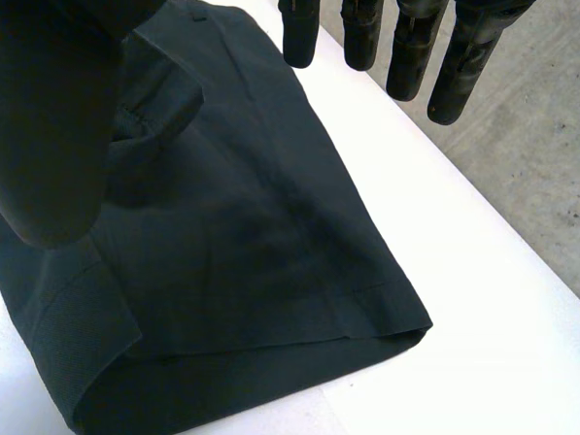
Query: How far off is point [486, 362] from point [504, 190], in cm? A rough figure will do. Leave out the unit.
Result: 33
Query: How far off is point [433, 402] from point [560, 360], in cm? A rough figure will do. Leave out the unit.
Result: 23
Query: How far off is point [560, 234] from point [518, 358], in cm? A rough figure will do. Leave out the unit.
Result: 25
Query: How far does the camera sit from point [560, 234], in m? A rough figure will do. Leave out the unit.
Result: 0.59
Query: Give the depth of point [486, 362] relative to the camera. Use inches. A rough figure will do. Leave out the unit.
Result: 17
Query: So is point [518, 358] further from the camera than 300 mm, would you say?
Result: Yes
